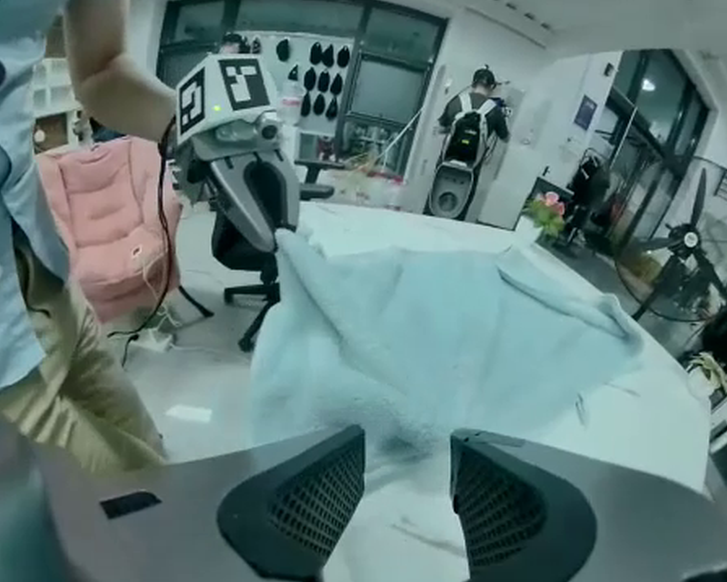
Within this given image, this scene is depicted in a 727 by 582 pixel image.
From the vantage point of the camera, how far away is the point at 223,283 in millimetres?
1443

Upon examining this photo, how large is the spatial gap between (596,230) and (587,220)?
0.529 meters

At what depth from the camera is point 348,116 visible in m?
2.775

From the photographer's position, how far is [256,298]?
1377mm

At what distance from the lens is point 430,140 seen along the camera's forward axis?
236.3cm

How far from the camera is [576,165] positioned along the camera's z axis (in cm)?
258.6

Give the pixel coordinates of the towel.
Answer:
(399, 434)

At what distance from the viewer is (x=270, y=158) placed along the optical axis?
25.5 cm

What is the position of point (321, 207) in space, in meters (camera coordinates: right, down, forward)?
(-0.085, -0.164, 0.478)

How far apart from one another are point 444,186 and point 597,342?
2.131m

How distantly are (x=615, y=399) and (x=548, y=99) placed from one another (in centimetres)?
370.2

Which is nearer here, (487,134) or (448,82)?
(487,134)

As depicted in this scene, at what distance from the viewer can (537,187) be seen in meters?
2.681

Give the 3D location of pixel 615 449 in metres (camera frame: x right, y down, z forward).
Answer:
(0.229, 0.147, 0.127)

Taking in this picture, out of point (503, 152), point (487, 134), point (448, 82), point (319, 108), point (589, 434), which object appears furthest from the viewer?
point (319, 108)

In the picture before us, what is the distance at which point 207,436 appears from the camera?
2.473 ft

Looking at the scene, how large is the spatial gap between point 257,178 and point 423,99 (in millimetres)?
3390

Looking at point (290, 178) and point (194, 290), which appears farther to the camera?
point (194, 290)
